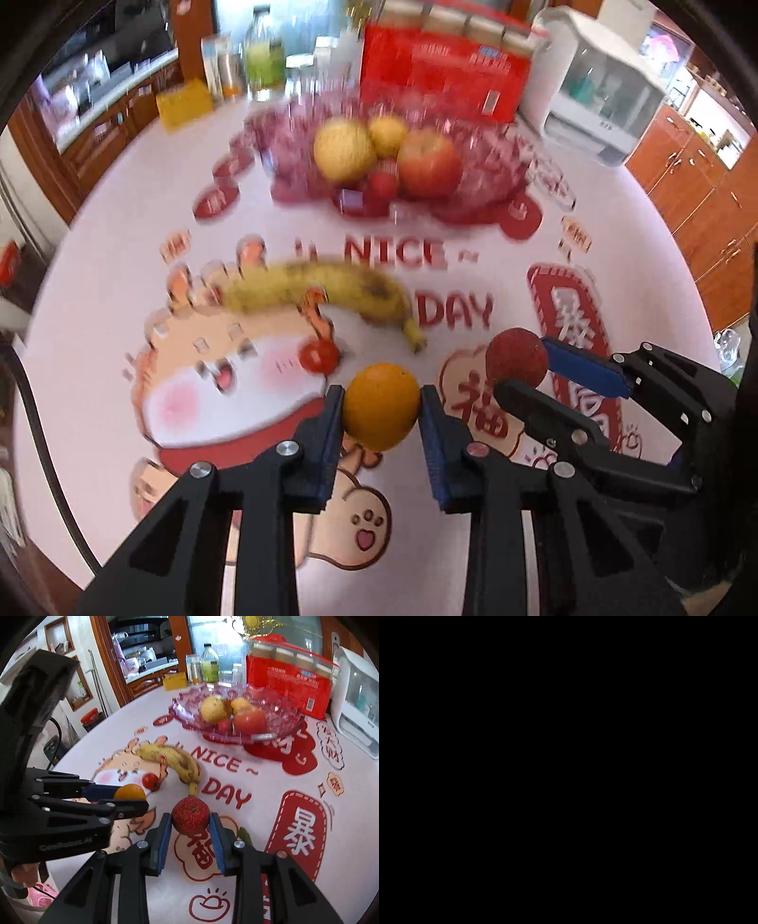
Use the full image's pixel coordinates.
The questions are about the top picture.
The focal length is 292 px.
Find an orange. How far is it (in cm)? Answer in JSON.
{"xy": [382, 406], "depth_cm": 10.5}
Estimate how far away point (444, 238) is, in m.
0.260
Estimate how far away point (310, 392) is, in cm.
19.1
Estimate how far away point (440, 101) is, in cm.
28.7
